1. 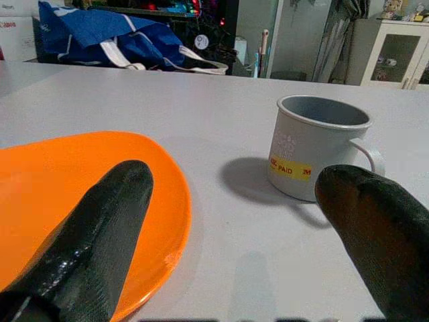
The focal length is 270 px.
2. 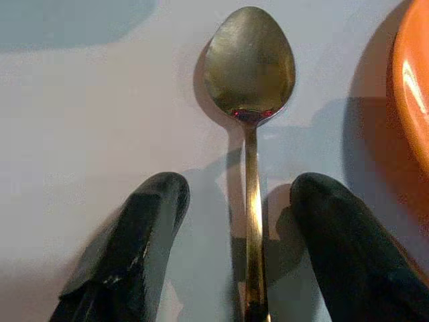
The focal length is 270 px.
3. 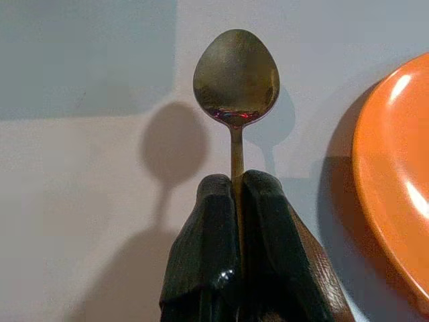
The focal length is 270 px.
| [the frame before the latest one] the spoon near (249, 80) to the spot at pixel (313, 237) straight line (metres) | 0.068 |
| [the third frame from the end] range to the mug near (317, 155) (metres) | 0.225 |
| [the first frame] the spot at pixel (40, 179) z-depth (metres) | 0.244 |
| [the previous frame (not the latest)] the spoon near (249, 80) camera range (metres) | 0.116 |
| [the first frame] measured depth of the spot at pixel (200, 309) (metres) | 0.157 |
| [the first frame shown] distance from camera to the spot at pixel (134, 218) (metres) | 0.084 |
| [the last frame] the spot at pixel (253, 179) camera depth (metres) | 0.090 |
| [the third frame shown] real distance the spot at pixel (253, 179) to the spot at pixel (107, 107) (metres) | 0.125 |
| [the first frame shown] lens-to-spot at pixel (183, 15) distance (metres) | 0.913 |
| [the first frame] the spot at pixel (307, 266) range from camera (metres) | 0.186 |
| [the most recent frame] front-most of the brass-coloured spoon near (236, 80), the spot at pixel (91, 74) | brass-coloured spoon near (236, 80) |
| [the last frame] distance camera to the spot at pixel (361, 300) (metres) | 0.127 |
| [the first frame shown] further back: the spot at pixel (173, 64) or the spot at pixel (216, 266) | spot at pixel (173, 64) |
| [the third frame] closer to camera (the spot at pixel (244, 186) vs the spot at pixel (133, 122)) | spot at pixel (244, 186) |
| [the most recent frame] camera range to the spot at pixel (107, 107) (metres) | 0.175 |
